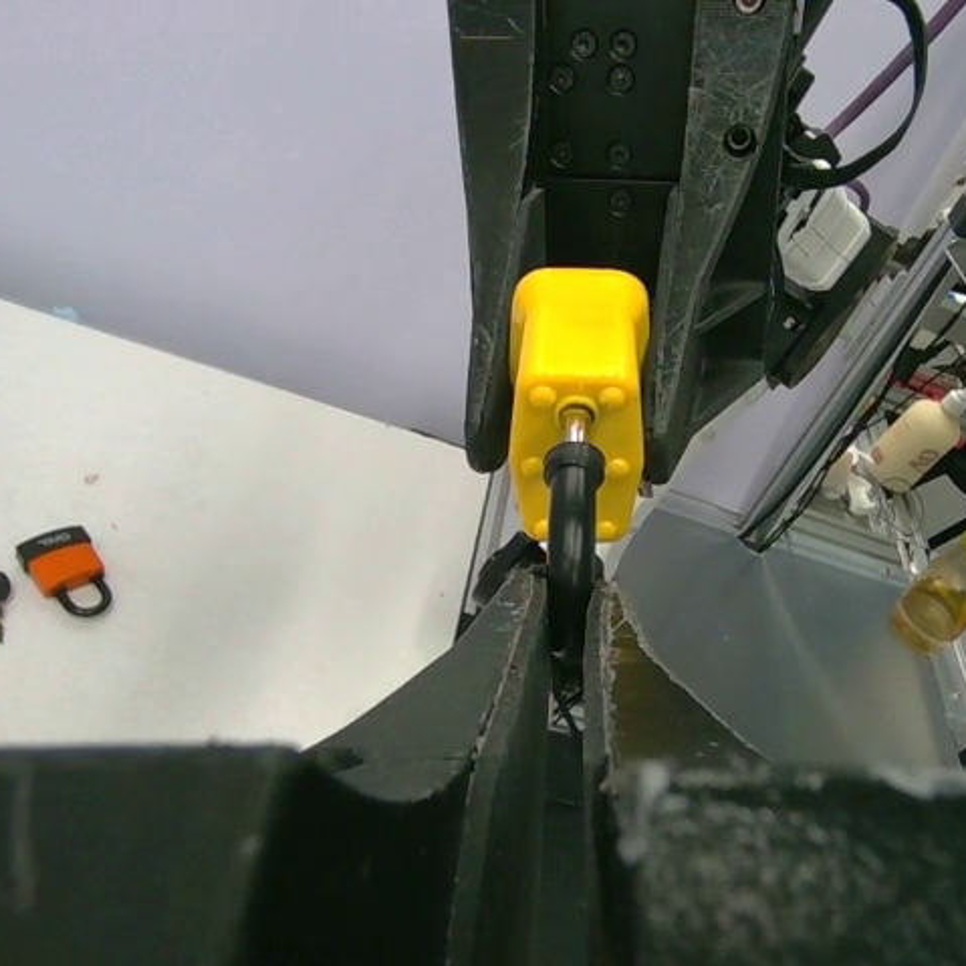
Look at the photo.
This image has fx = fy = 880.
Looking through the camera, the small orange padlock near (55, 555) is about 62.0 centimeters away.
